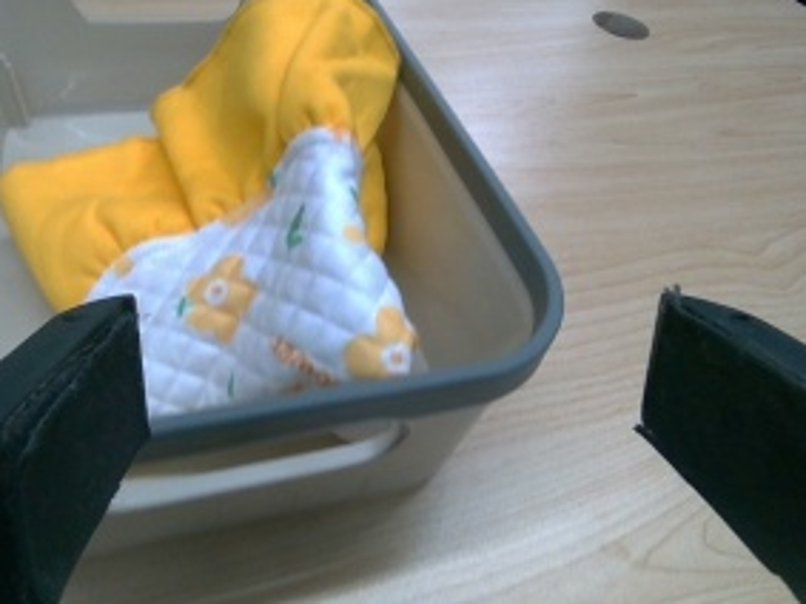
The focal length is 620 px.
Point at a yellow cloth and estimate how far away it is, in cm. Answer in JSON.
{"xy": [297, 69], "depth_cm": 21.7}
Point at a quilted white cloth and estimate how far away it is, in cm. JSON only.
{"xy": [269, 297], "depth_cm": 19.7}
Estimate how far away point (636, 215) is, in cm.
35.2
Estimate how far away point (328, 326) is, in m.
0.177
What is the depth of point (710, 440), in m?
0.081
